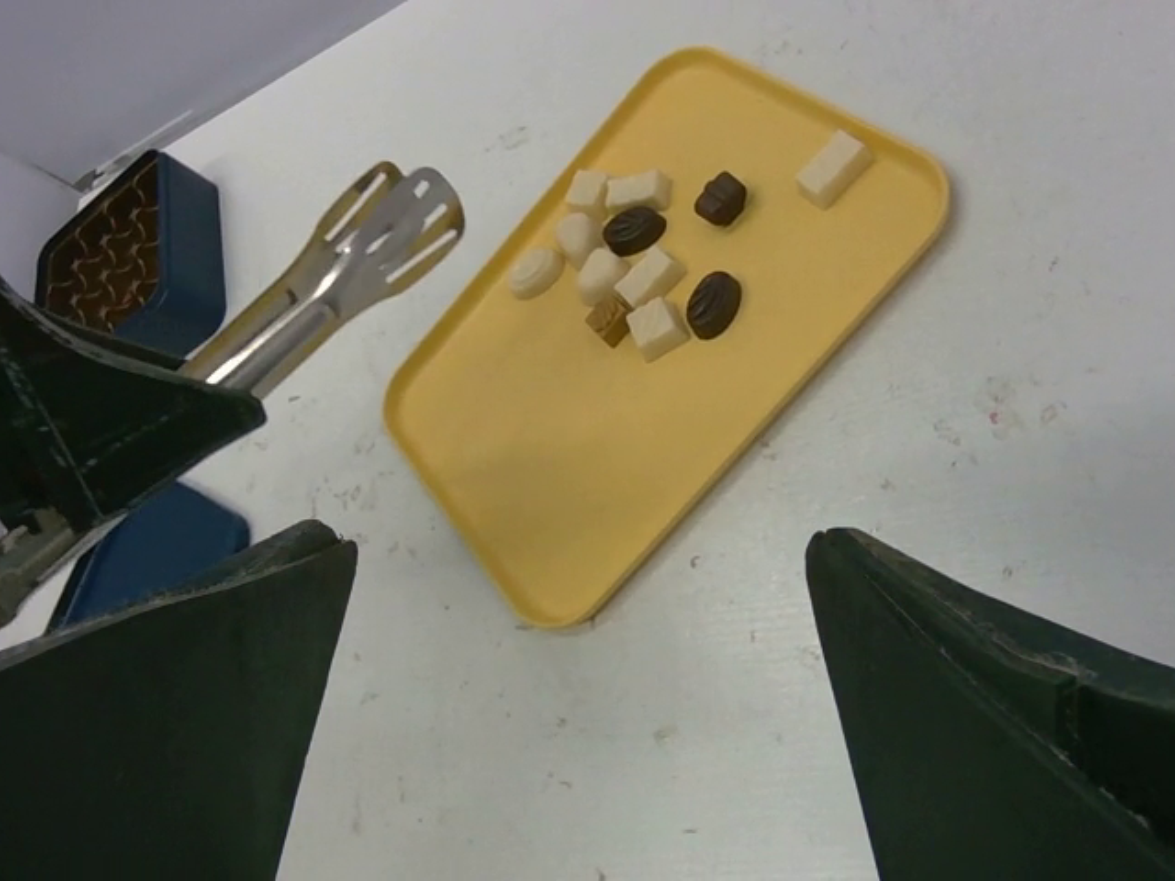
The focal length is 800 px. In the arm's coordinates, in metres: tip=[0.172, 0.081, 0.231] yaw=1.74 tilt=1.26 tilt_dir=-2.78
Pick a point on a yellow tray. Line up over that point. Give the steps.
Yellow tray: pixel (566, 441)
Spot straight below the gripper: (852, 639)
Error right in the image ≈ -0.146 m
Error up in the image ≈ 0.114 m
Image right, in the arm's axes = (cos(yaw), sin(yaw)) = (cos(1.74), sin(1.74)) = (-0.168, 0.986)
Image up, in the arm's axes = (-sin(yaw), cos(yaw)) = (-0.986, -0.168)
Move = error right × image right + error up × image up = -0.146 × (-0.168, 0.986) + 0.114 × (-0.986, -0.168) = (-0.088, -0.163) m
Goal = tip + move = (0.172, 0.081) + (-0.088, -0.163) = (0.084, -0.082) m
Distance to move = √((-0.088)² + (-0.163)²) = 0.185 m
Lined up before moving (within 0.02 m)? 0.185 ≥ 0.02, so no
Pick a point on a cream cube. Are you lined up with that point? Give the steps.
Cream cube: pixel (841, 160)
Spot straight below the gripper: (852, 639)
Error right in the image ≈ 0.022 m
Error up in the image ≈ 0.230 m
Image right, in the arm's axes = (cos(yaw), sin(yaw)) = (cos(1.74), sin(1.74)) = (-0.168, 0.986)
Image up, in the arm's axes = (-sin(yaw), cos(yaw)) = (-0.986, -0.168)
Move = error right × image right + error up × image up = 0.022 × (-0.168, 0.986) + 0.230 × (-0.986, -0.168) = (-0.230, -0.017) m
Goal = tip + move = (0.172, 0.081) + (-0.230, -0.017) = (-0.058, 0.064) m
Distance to move = √((-0.230)² + (-0.017)²) = 0.231 m
Lined up (within 0.02 m)? 0.231 ≥ 0.02, so no
